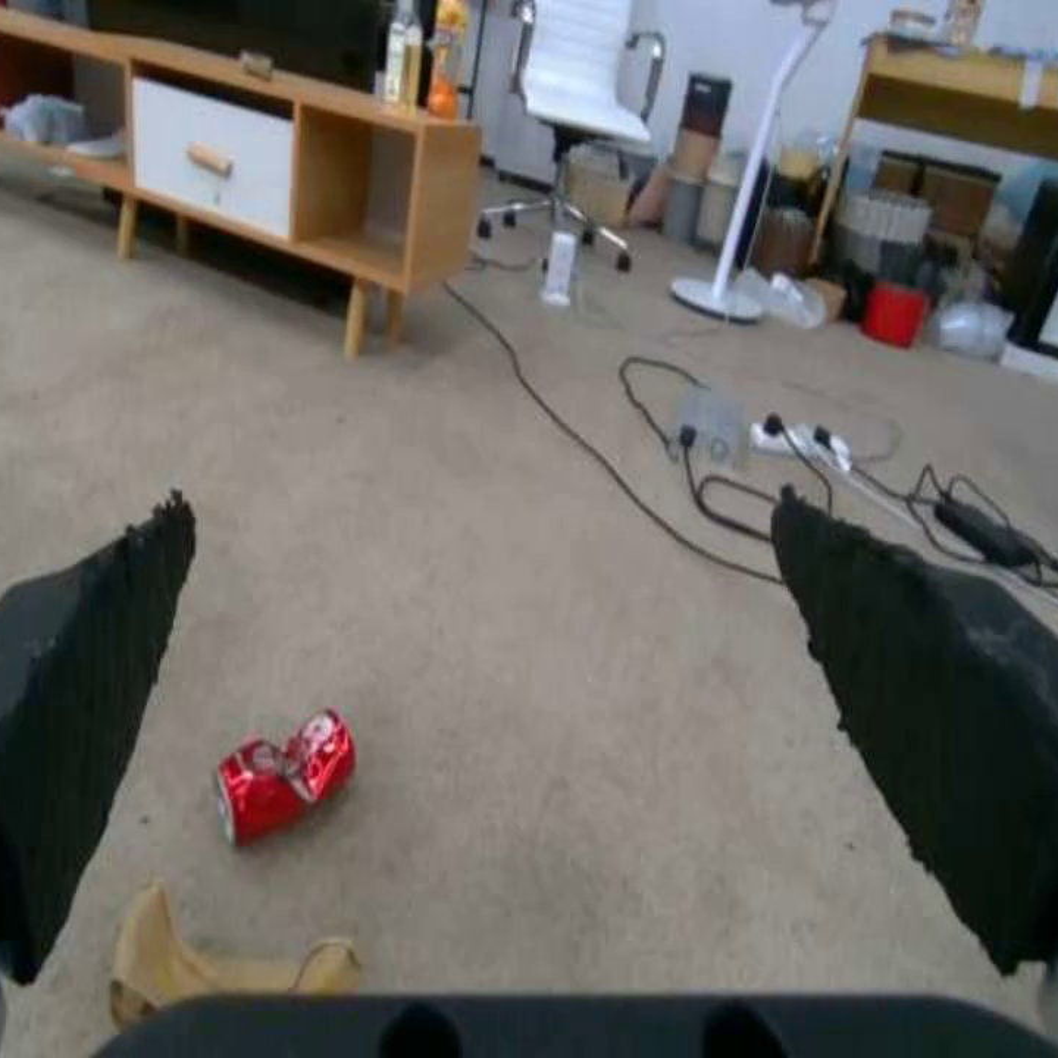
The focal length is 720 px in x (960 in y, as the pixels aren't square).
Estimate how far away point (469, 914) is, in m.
0.610
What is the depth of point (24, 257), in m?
1.670
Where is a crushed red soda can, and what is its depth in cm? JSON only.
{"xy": [269, 788], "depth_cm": 61.2}
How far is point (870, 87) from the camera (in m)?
2.933
